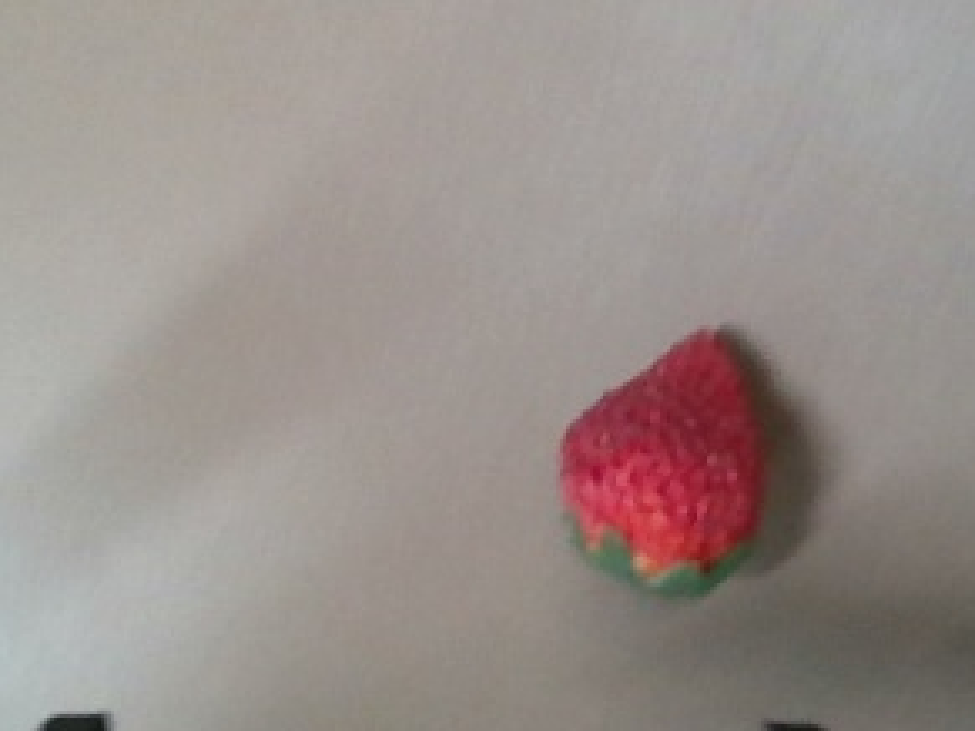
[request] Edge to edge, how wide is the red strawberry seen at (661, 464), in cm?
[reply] 3.3
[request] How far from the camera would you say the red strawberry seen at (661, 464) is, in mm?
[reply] 190
